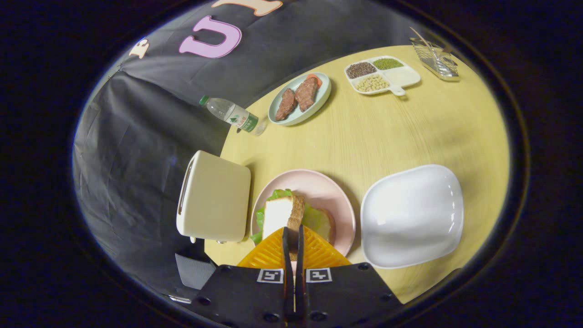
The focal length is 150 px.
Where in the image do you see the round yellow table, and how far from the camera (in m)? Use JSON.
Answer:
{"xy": [387, 132], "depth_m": 0.207}

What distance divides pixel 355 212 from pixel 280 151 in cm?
24.6

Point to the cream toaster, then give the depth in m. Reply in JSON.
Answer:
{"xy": [214, 197], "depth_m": 0.283}

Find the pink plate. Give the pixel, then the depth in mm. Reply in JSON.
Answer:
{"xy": [321, 181], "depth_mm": 236}

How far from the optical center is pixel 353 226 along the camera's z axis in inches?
6.59

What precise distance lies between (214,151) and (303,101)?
0.75 metres

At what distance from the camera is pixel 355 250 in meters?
0.17

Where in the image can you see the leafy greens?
(313,217)

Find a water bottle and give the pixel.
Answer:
[232, 116]

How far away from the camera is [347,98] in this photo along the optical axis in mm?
291

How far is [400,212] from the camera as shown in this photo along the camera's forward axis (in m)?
0.15

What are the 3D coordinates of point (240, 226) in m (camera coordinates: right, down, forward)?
(-0.132, 0.152, 0.312)

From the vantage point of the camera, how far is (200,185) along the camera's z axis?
264 millimetres

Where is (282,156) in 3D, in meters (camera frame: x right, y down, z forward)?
(-0.032, -0.036, 0.353)

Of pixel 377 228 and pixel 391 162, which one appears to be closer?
pixel 377 228

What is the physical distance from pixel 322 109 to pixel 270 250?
34.1 cm

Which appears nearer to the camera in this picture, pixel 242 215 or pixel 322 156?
pixel 322 156

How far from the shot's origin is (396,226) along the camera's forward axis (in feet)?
0.47

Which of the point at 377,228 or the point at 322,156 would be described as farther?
the point at 322,156

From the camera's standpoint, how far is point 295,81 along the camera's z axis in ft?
1.36

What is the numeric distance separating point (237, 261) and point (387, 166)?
44.6 centimetres

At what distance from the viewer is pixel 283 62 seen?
20.28 inches

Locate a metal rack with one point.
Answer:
(434, 59)
